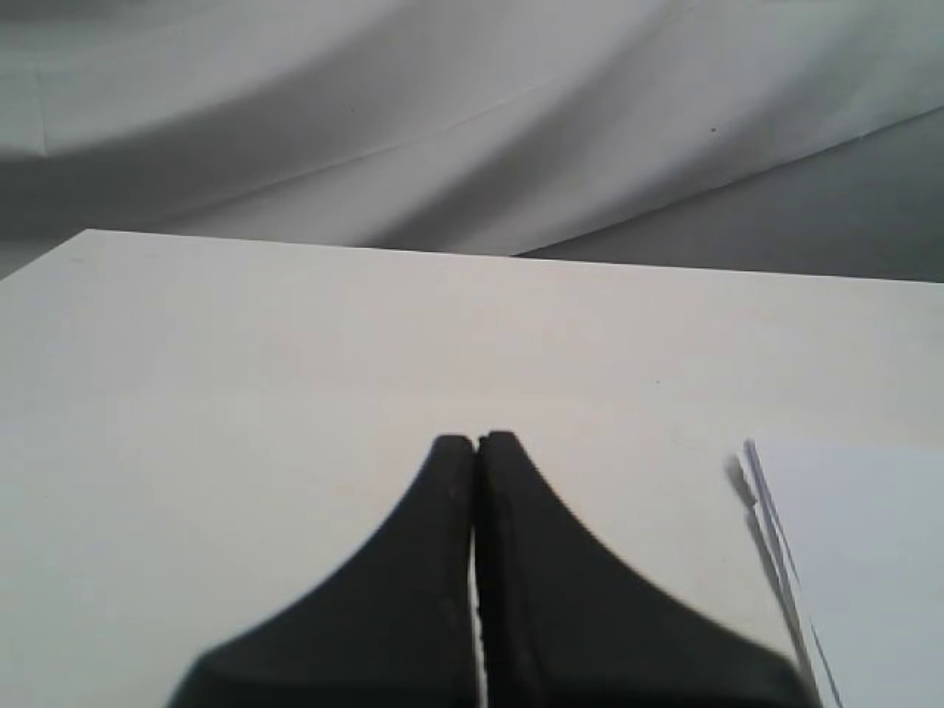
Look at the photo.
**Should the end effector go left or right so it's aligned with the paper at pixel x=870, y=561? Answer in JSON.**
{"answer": "right"}

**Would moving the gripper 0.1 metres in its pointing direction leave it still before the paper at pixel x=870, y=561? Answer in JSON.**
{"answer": true}

